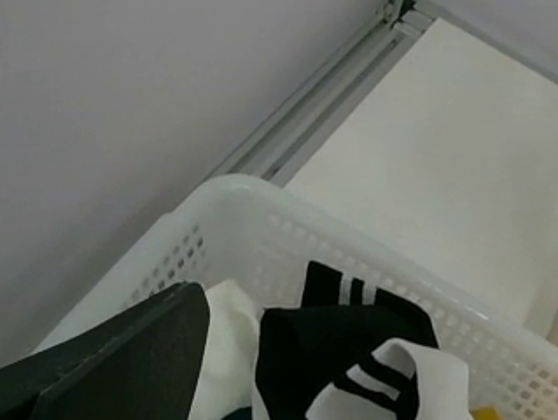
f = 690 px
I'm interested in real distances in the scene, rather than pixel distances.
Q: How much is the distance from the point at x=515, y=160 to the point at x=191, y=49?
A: Around 34.5 centimeters.
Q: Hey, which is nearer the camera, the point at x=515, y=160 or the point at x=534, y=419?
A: The point at x=534, y=419 is nearer.
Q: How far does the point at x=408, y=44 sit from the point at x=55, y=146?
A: 44.9 centimeters or so.
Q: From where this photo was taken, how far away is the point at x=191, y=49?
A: About 52.3 centimeters from the camera.
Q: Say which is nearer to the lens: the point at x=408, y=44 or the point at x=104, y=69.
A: The point at x=104, y=69, by the look of it.
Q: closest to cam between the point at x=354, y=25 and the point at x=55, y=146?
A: Pretty sure it's the point at x=55, y=146.
